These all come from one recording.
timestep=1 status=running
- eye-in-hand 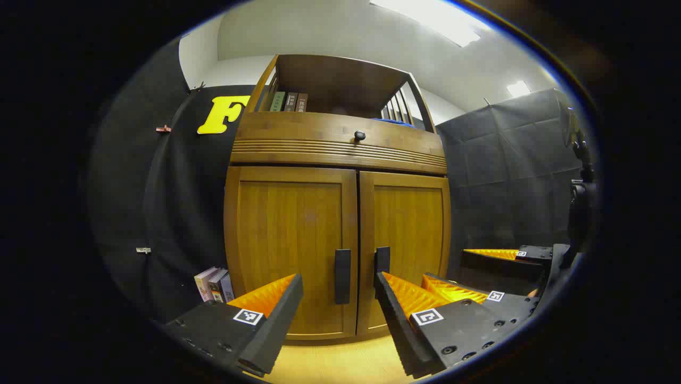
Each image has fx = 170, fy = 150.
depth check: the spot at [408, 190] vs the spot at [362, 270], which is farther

the spot at [408, 190]

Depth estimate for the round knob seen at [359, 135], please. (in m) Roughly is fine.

0.36 meters

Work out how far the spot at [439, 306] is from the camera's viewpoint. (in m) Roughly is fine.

0.07 meters

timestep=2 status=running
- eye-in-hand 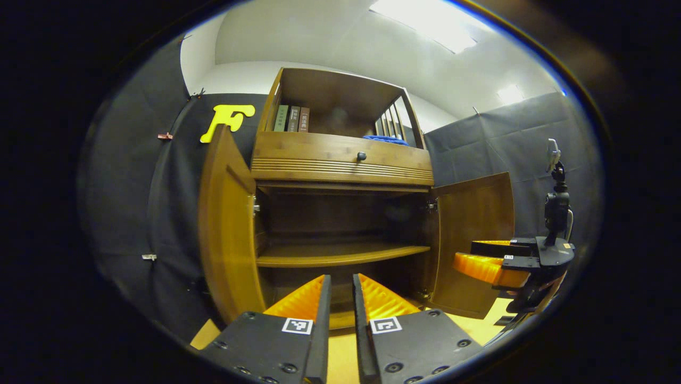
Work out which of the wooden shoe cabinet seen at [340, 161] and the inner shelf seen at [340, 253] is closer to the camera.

the wooden shoe cabinet

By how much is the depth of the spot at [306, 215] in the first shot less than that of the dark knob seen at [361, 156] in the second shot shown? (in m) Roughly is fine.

0.11 meters

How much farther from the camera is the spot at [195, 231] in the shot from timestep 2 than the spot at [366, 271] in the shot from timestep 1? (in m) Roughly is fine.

0.24 meters

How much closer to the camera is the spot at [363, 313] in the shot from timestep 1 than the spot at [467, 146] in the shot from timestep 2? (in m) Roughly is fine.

0.68 meters

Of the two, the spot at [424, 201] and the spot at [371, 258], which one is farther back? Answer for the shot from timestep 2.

the spot at [424, 201]

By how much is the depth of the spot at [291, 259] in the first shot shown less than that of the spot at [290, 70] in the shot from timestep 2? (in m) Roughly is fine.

0.21 meters

